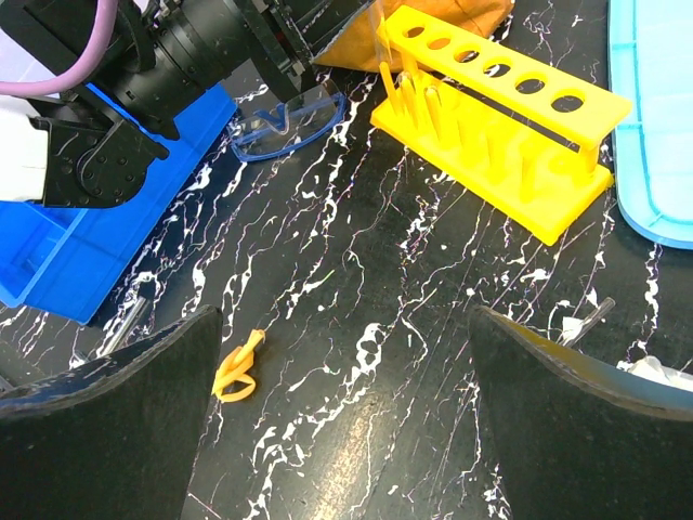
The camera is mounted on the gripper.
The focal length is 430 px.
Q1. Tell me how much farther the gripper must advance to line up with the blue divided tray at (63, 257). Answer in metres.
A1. Estimated 0.213 metres.

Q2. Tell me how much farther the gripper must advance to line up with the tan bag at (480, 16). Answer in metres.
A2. Estimated 0.401 metres.

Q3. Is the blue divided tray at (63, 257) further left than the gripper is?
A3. yes

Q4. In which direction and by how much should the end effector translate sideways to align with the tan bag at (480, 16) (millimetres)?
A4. It comes to 139 millimetres right.

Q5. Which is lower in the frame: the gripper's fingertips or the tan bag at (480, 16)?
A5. In the frame, the gripper's fingertips appear lower than the tan bag at (480, 16).

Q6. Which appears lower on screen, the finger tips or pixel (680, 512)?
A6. In the picture, pixel (680, 512) appears lower than the finger tips.

